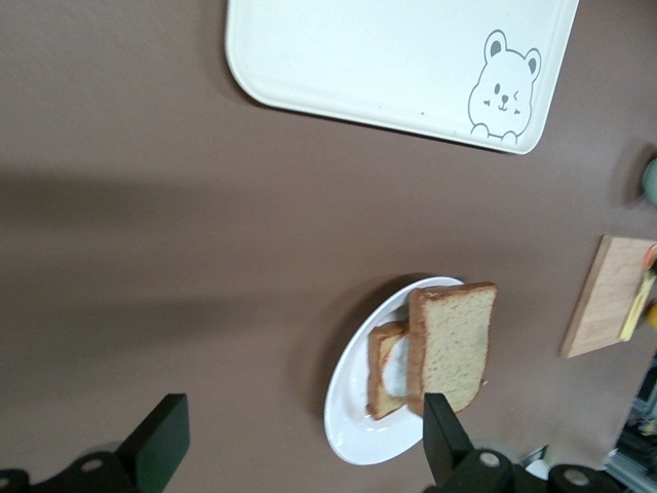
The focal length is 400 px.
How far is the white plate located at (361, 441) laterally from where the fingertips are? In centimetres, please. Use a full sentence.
In the left-right direction, the white plate located at (361, 441) is displaced from the claw by 4.2 centimetres right.
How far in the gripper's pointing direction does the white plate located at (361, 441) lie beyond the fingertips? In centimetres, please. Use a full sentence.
The approach depth from the fingertips to the white plate located at (361, 441) is about 25.0 centimetres.
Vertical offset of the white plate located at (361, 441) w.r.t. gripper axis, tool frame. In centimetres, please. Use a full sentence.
In the wrist camera image, the vertical offset of the white plate located at (361, 441) from the gripper's pointing line is 16.5 centimetres down.
